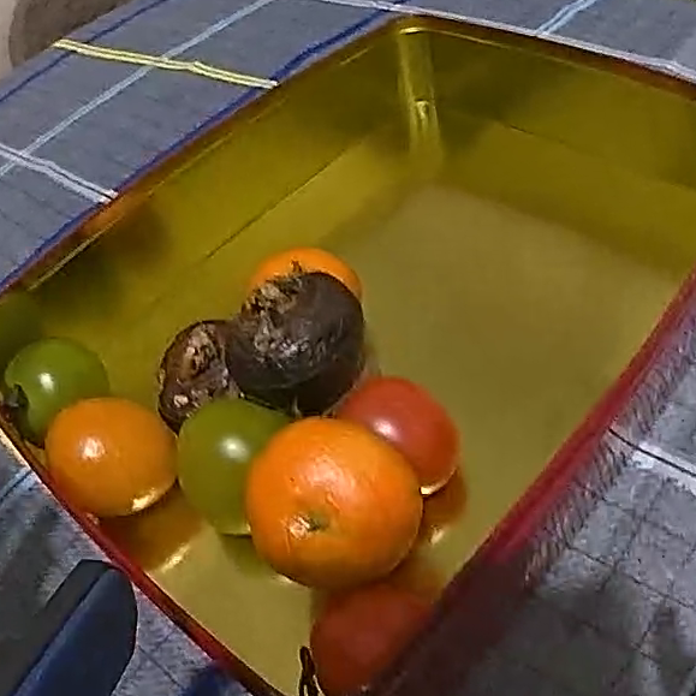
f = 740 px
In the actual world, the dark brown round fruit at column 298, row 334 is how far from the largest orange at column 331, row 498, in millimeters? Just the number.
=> 50
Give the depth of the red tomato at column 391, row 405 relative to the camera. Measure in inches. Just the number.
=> 7.5
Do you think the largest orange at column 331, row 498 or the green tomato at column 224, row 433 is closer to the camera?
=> largest orange
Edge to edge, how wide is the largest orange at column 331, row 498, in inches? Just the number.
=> 1.6
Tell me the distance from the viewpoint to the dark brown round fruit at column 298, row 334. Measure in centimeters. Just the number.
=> 18.7
